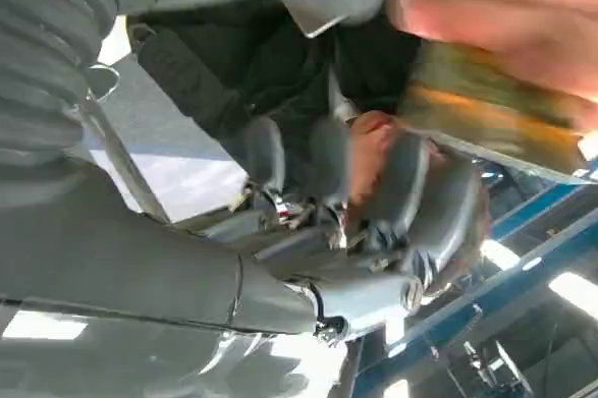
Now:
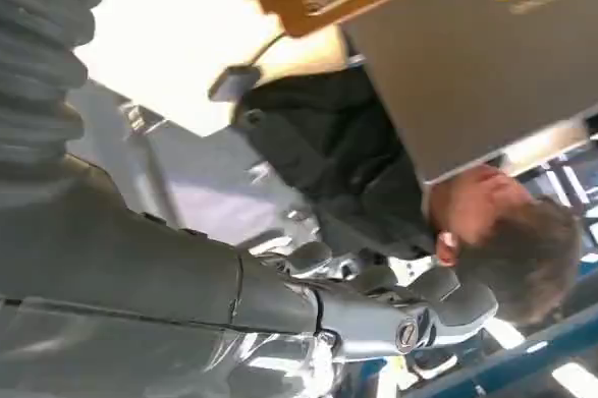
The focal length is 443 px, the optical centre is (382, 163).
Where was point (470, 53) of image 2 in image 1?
out of view
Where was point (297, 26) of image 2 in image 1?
out of view
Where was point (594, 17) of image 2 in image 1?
out of view
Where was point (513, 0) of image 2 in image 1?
out of view
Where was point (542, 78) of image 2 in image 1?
out of view
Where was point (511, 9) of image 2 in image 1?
out of view
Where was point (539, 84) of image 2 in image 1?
out of view
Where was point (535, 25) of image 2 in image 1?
out of view
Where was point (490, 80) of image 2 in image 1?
out of view
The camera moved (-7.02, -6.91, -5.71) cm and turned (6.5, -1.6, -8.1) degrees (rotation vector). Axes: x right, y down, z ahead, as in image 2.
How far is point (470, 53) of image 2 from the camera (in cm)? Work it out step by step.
In image 1: out of view, so can't triangulate
Estimated depth: about 40.6 cm
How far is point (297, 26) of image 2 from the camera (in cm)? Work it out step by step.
In image 1: out of view, so can't triangulate
Estimated depth: about 27.9 cm
